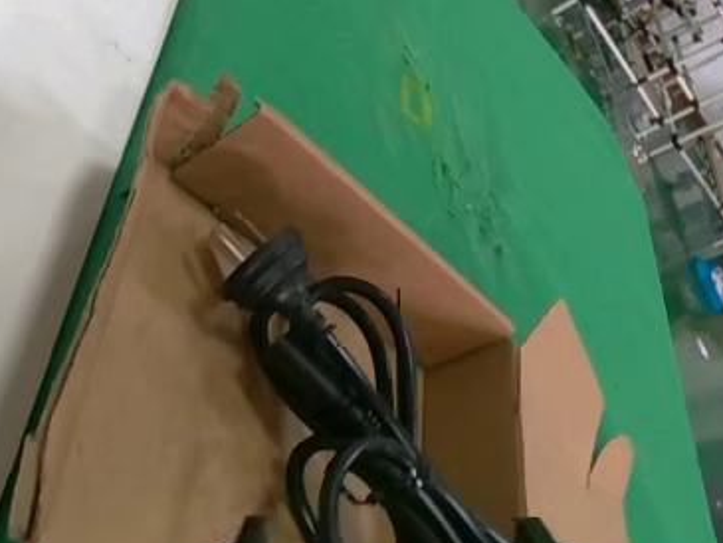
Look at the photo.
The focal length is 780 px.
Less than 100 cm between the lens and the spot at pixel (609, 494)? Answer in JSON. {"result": true}
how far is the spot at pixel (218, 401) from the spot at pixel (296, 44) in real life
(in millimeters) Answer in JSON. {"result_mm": 218}
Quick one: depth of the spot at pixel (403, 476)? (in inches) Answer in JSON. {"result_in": 10.9}
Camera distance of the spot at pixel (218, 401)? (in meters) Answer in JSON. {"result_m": 0.283}
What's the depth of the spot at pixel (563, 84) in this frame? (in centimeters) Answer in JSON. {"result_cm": 79.8}
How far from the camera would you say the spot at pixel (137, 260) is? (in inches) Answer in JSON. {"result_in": 10.8}
